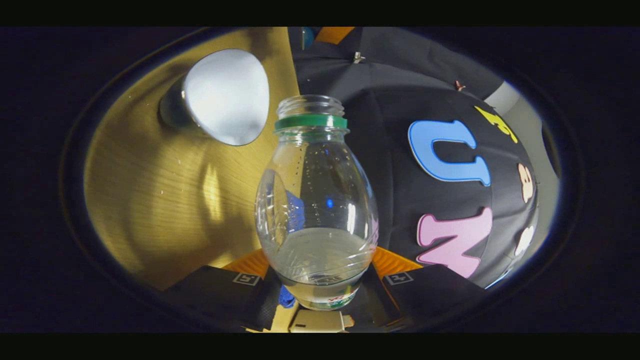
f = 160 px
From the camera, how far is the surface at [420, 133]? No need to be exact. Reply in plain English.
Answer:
The picture puts the surface at [420, 133] at a depth of 36 cm.
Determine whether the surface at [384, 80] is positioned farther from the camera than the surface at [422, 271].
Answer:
yes
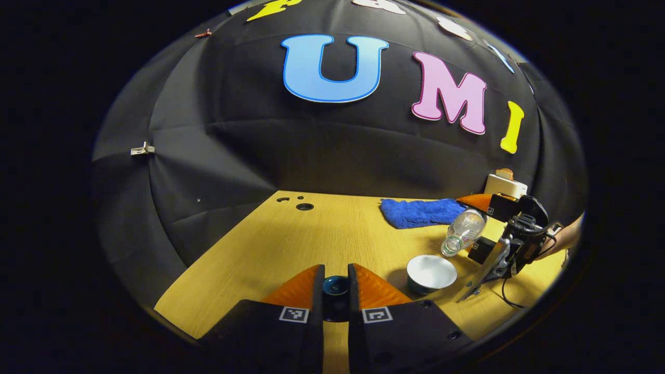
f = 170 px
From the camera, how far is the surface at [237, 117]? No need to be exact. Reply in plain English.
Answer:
The picture puts the surface at [237, 117] at a depth of 43 cm.
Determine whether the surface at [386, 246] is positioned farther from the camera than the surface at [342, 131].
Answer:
no
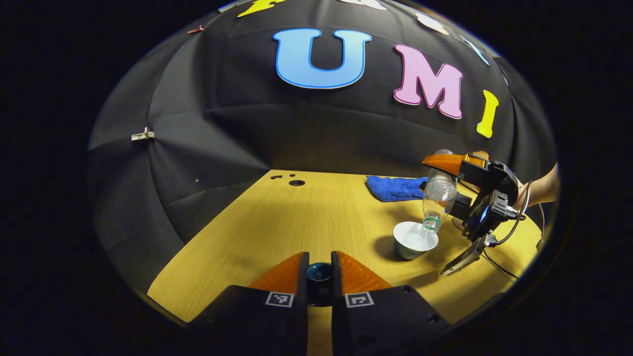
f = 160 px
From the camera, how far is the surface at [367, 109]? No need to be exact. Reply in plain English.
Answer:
The picture puts the surface at [367, 109] at a depth of 45 cm.
